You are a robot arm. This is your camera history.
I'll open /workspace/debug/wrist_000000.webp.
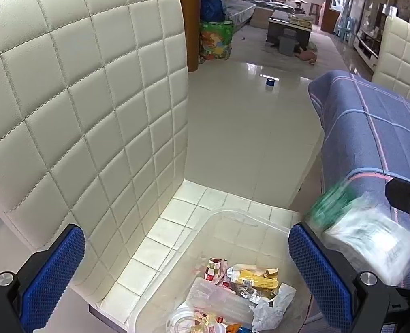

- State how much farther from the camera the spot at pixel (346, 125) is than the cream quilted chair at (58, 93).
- 15.6 centimeters.
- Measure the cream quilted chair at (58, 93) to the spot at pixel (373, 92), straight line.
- 59.5 centimeters
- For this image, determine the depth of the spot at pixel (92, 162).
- 28.6 centimeters.
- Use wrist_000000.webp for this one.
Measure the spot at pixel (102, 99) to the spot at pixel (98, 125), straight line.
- They're about 3.2 centimeters apart.
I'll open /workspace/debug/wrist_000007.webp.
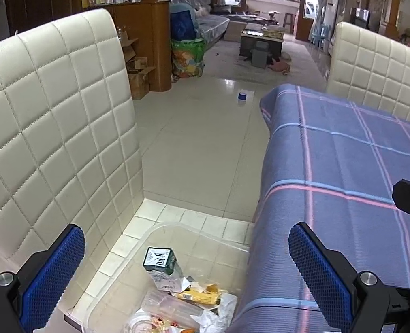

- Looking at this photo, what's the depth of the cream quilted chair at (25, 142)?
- Somewhere near 26.9 centimeters.
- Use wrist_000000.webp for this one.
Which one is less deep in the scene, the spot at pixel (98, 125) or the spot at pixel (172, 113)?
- Looks like the spot at pixel (98, 125).
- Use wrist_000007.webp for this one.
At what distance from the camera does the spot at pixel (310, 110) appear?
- Looks like 49.3 centimeters.
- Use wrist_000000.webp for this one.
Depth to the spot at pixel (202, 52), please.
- Somewhere near 237.9 centimeters.
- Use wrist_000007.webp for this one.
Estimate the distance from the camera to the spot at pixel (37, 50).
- Close to 26.3 centimeters.
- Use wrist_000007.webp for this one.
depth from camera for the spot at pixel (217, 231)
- Around 62.6 centimeters.
